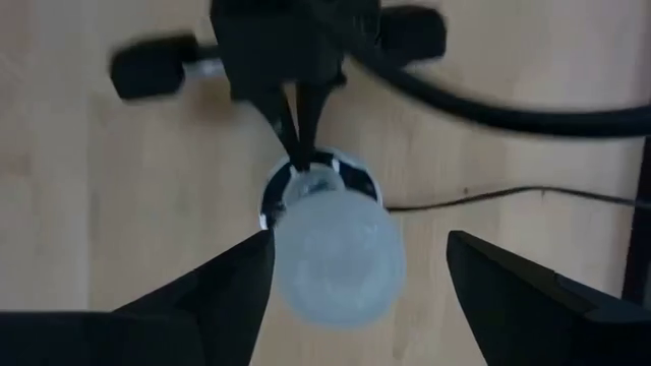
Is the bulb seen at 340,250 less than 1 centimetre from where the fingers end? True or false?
False

